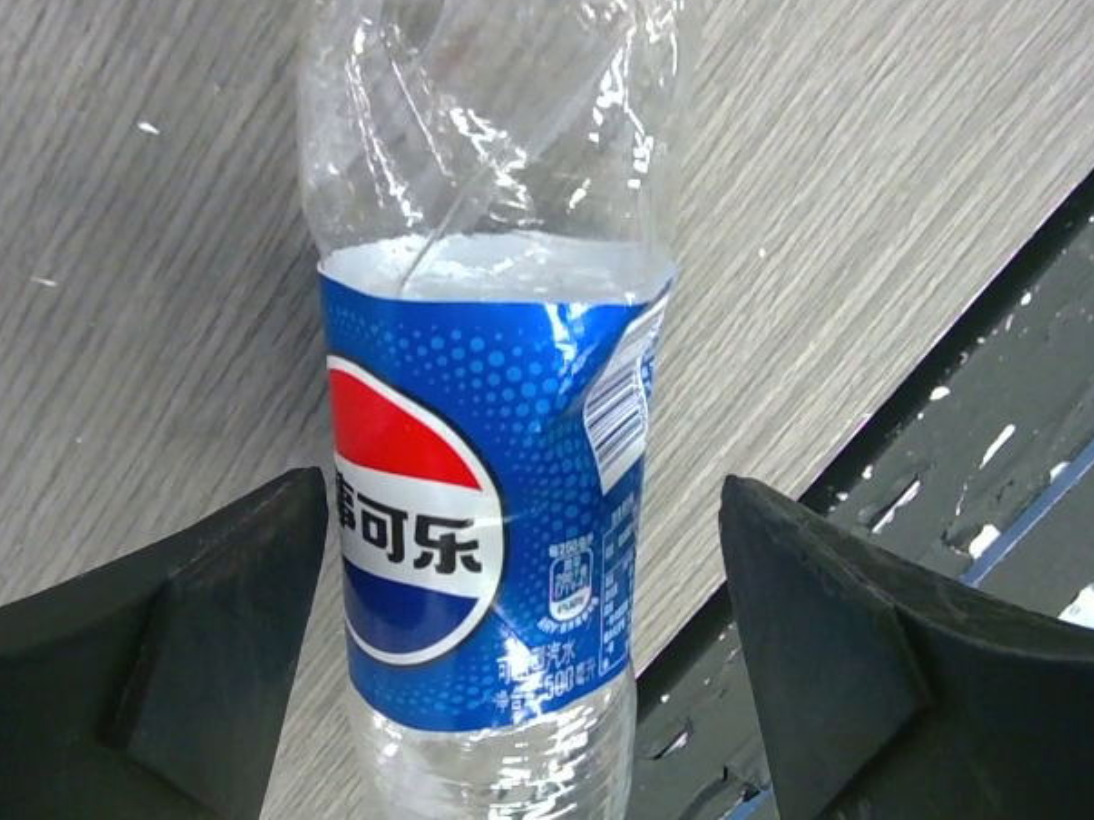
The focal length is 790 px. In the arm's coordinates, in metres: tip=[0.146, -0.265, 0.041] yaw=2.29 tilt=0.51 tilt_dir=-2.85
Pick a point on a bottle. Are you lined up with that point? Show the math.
Bottle: at (492, 71)
Where the gripper would land: (516, 483)
Gap right in the image ~ -0.002 m
Gap up in the image ~ 0.072 m
Image right, in the arm's axes = (cos(yaw), sin(yaw)) = (cos(2.29), sin(2.29)) = (-0.659, 0.752)
Image up, in the arm's axes = (-sin(yaw), cos(yaw)) = (-0.752, -0.659)
Move = gap right * image right + gap up * image up = -0.002 * (-0.659, 0.752) + 0.072 * (-0.752, -0.659) = (-0.053, -0.049) m
New position = tip + move = (0.146, -0.265) + (-0.053, -0.049) = (0.093, -0.314) m
Distance to move = sqrt((-0.053)**2 + (-0.049)**2) = 0.072 m
Lined up (within 0.02 m)? 0.072 >= 0.02, so no
